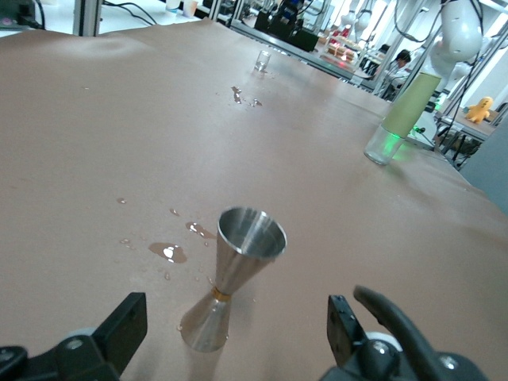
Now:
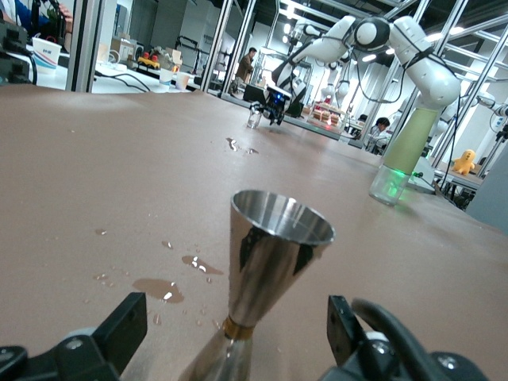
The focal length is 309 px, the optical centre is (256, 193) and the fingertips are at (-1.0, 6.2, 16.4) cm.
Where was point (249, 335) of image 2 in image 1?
[229, 298]
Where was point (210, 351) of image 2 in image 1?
[203, 306]
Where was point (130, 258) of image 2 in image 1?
[145, 224]
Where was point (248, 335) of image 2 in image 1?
[228, 298]
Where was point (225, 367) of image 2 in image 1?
[212, 317]
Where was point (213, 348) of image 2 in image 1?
[204, 304]
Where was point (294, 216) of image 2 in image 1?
[264, 225]
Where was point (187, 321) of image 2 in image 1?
[189, 277]
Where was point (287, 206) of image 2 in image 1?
[260, 218]
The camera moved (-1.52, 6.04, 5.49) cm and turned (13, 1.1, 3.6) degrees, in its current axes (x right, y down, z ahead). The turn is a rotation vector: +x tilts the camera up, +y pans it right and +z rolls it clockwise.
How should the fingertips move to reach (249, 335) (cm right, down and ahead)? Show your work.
Same point in image 1: (229, 298)
Lens distortion: small
With the camera's turn undone = (229, 298) rotated by (-13, -1.1, -3.6) degrees = (229, 387)
Parallax in y = 387 - 335 = 52 px
Pixels from centre = 387 - 193 = 194 px
Depth = (focal length × move down - pixels from centre × move ahead) / parallax = (309 × 6.04 - 194 × 5.49) / 52 = (1866.36 - 1065.06) / 52 = 801.3 / 52 = 15.4 cm
Right of the camera = (x - centre x) × depth / focal length = (249 - 256) × 15.4 / 309 = -0.3 cm
Down from the camera = (y - centre y) × depth / focal length = (335 - 193) × 15.4 / 309 = 7.1 cm
From the fingertips = (right, down, depth) - fingertips = (-0.3, 7.1, 15.4) - (-1.0, 6.2, 16.4) = (0.7, 0.9, -1.0) cm
Between the fingers? yes
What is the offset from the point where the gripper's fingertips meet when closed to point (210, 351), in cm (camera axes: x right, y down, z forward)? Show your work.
Same point in image 1: (203, 306)
Lens distortion: small
With the camera's turn undone = (203, 306) rotated by (-13, -1.1, -3.6) degrees = (200, 399)
Parallax in y = 399 - 351 = 48 px
Pixels from centre = 399 - 193 = 206 px
Depth = (focal length × move down - pixels from centre × move ahead) / parallax = (309 × 6.04 - 206 × 5.49) / 48 = (1866.36 - 1130.94) / 48 = 735.42 / 48 = 15.3 cm
Right of the camera = (x - centre x) × depth / focal length = (210 - 256) × 15.3 / 309 = -2.3 cm
Down from the camera = (y - centre y) × depth / focal length = (351 - 193) × 15.3 / 309 = 7.8 cm
From the fingertips = (right, down, depth) - fingertips = (-2.3, 7.8, 15.3) - (-1.0, 6.2, 16.4) = (-1.3, 1.6, -1.1) cm
Between the fingers? maybe
